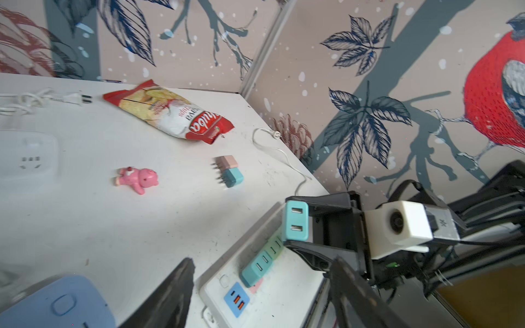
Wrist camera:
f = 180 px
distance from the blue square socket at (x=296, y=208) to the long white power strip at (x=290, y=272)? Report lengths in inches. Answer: 10.7 in
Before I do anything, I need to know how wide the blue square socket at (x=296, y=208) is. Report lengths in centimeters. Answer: 2.8 cm
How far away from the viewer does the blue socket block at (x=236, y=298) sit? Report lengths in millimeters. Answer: 295 mm
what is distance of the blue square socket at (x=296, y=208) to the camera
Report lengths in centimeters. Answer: 20.9 cm
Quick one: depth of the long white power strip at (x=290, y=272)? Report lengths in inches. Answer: 16.1 in
